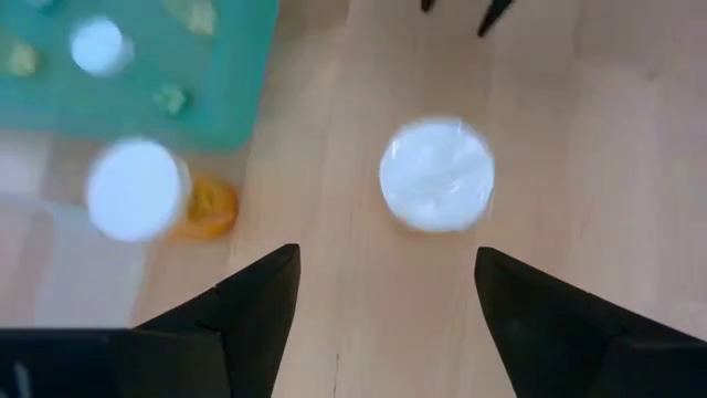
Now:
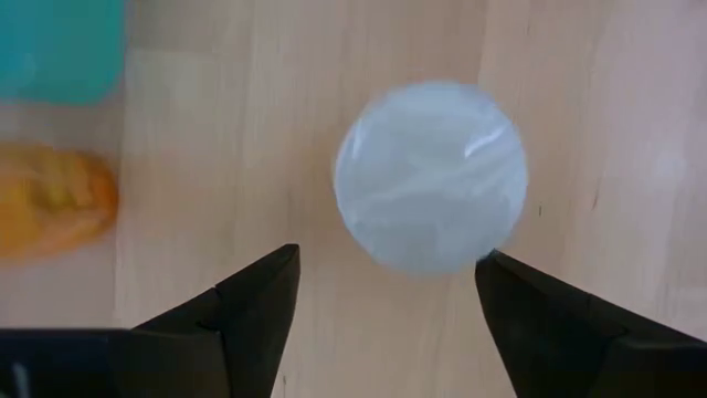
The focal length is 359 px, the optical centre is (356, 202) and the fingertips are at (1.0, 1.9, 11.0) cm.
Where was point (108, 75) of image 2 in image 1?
[244, 134]
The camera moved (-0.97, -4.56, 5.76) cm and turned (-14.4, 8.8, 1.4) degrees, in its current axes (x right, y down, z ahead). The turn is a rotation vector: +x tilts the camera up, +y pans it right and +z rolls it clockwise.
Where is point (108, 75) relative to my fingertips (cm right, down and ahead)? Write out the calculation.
Match in image 1: (244, 134)
Lens distortion: small
Without the rotation = (244, 134) rotated by (14.4, -8.8, -1.4) degrees = (163, 29)
Disparity in x = 163 - 108 = 55 px
Pixels from centre = 163 - 356 = -193 px
Depth = (focal length · move right - pixels from centre · move ahead) / disparity = (359 · (-0.97) - (-193) · 5.76) / 55 = (-348.23 - (-1111.68)) / 55 = 763.45 / 55 = 13.9 cm
Right of the camera ≈ -9.8 cm
Down from the camera ≈ -5.0 cm
From the fingertips = (right, down, depth) - fingertips = (-9.8, -5.0, 13.9) - (1.0, 1.9, 11.0) = (-10.8, -6.9, 2.9) cm
If I closed now, would that point be between the fingertips? no
